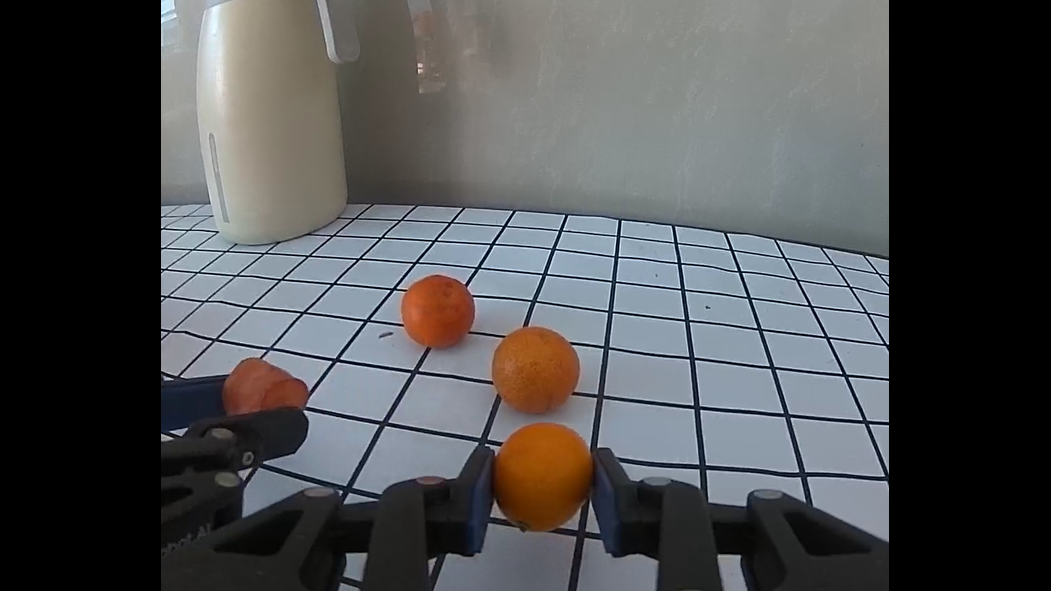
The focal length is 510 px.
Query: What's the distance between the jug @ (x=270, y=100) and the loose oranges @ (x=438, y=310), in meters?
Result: About 0.253 meters
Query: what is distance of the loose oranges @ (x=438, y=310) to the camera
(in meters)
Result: About 0.262 meters
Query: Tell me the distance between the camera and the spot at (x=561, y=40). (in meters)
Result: About 0.420 meters
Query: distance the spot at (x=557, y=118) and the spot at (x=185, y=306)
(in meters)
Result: About 0.354 meters
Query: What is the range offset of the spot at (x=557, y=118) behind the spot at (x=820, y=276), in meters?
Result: About 0.091 meters
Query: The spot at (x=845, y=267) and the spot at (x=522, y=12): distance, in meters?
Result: About 0.363 meters
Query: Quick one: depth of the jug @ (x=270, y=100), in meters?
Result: About 0.359 meters
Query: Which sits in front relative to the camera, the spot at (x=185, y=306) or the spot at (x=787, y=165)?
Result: The spot at (x=185, y=306)
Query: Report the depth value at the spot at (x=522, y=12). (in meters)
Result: About 0.415 meters
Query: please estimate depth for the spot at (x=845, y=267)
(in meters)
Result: About 0.383 meters
